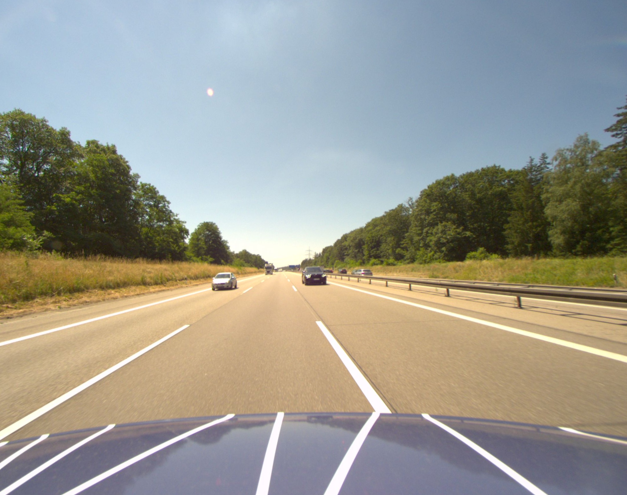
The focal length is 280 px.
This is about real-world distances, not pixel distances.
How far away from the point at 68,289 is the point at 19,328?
7810mm

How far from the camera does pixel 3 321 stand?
354 inches

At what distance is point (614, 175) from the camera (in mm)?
47527

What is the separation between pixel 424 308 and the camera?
1060cm

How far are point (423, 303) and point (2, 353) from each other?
13.2 metres

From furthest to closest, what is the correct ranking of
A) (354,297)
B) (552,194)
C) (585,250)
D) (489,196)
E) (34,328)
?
(489,196) → (552,194) → (585,250) → (354,297) → (34,328)

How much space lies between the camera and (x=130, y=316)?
10089 millimetres

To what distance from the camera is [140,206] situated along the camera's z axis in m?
48.0

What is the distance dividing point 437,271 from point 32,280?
53.1 meters

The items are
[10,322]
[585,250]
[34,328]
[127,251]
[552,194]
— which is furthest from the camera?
[552,194]

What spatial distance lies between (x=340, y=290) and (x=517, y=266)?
2920 centimetres

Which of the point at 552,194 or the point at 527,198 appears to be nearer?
the point at 552,194

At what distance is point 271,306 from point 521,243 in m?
57.9

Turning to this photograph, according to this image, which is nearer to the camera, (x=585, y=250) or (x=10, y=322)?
(x=10, y=322)

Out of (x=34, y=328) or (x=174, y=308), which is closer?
(x=34, y=328)

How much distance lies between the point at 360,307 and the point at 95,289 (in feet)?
56.6

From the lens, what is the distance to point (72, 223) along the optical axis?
112 ft

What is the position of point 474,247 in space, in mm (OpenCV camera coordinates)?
(37025, 536, 71642)

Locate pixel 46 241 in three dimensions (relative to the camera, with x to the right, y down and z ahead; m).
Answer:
(-30.55, -0.76, 28.87)

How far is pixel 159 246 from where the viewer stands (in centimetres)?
5144

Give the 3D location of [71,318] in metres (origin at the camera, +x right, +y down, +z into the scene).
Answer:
(-9.69, 2.82, 9.93)

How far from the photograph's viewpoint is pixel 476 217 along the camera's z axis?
7462 centimetres

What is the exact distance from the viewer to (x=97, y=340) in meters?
6.57
